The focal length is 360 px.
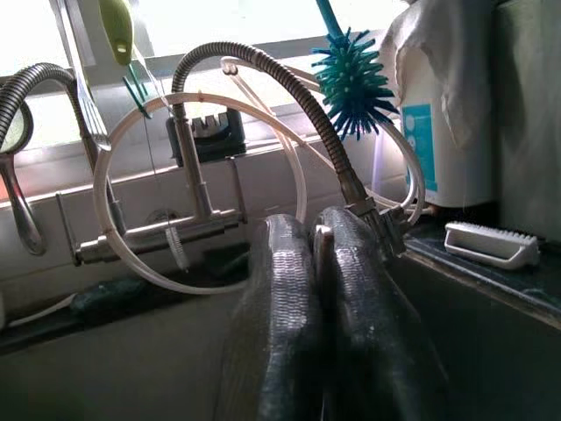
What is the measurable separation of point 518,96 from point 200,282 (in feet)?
1.21

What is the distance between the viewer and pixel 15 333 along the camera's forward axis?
36.3cm

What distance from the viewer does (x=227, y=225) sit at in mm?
404

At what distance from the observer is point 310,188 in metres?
0.46

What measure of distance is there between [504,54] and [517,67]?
0.064 feet

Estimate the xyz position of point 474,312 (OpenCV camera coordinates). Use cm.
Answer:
(17.2, 9.2, 30.8)

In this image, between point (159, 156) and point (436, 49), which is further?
point (159, 156)

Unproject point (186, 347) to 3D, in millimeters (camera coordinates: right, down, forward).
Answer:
(-111, 160, 401)

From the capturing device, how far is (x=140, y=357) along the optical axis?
1.273 ft

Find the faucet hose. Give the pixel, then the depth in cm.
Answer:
(288, 83), 28.3 cm

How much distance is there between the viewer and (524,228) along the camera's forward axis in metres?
0.34

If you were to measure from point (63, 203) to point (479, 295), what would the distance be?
418 millimetres

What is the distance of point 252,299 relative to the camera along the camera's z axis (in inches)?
2.50

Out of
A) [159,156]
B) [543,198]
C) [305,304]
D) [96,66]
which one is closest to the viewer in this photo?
[305,304]

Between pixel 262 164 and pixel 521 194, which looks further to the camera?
pixel 262 164

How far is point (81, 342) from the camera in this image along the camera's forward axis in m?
0.37

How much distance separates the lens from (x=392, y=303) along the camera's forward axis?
6.2 cm

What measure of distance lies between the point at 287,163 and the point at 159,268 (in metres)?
0.20
